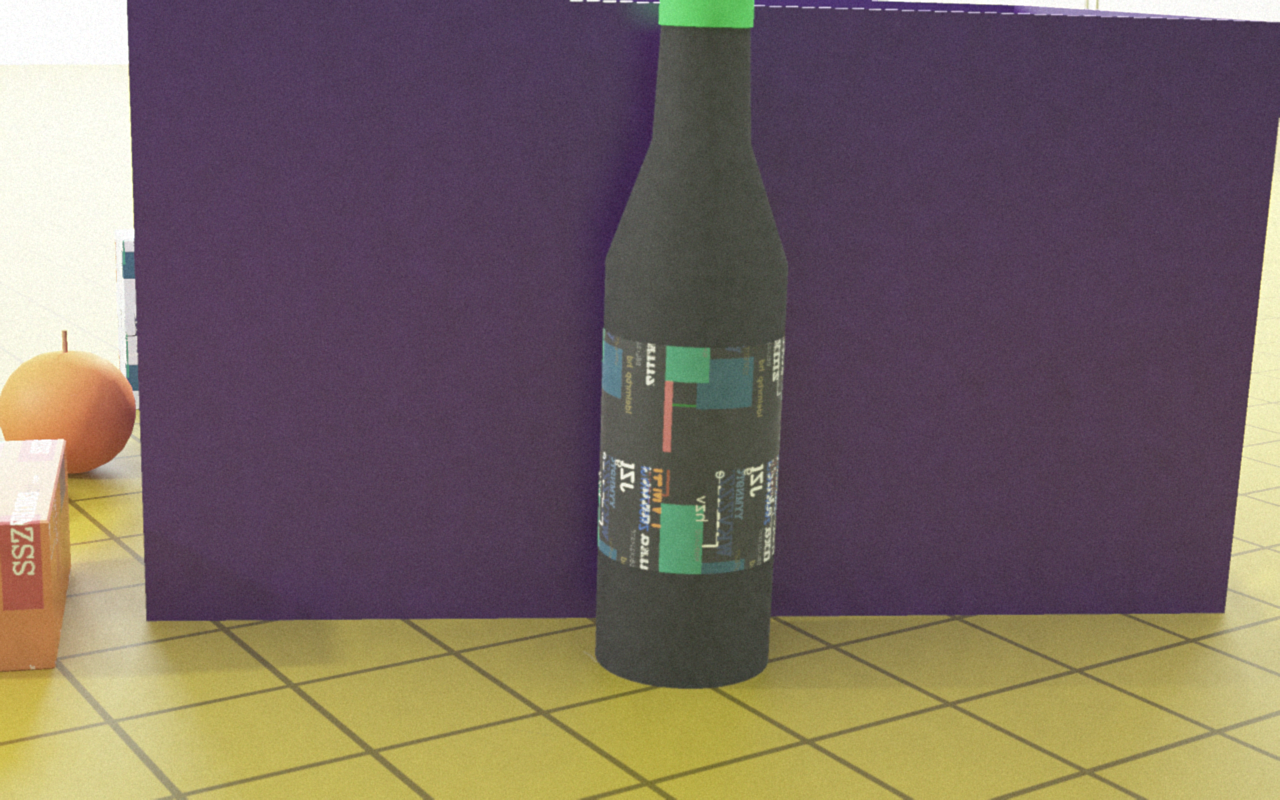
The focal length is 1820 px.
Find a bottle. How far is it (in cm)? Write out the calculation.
Pixel: (692, 377)
Edges: (603, 340), (783, 346)
Size in pixels = sqrt((783 - 603)^2 + (346 - 340)^2) = 180 px
Actual size: about 5.8 cm
Distance = focal length * actual size / size in pixels = 1820 * 5.8 / 180 = 58.6 cm
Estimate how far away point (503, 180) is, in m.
0.623
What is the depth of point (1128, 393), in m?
0.665
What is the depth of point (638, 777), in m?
0.533
